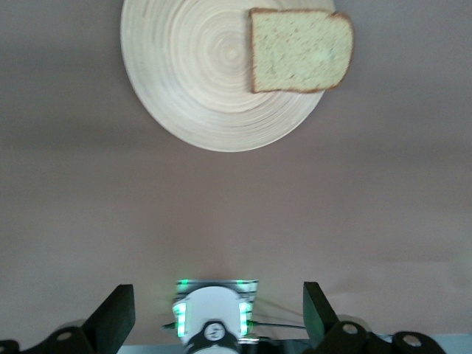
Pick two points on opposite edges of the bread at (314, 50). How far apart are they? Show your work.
Physical size ≈ 13.9 cm
Endpoints: (252, 50), (352, 50)
Apparent size = 352 − 252 = 100 px
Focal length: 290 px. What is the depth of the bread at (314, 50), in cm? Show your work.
Distance from the camera = focal length × physical size / apparent size = 290 × 13.9 / 100 = 40.3 cm
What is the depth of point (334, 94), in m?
0.484
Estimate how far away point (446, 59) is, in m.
0.470
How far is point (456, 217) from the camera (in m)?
0.659
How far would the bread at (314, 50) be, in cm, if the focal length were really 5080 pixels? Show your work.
Distance from the camera = focal length × physical size / apparent size = 5080 × 13.9 / 100 = 706.1 cm
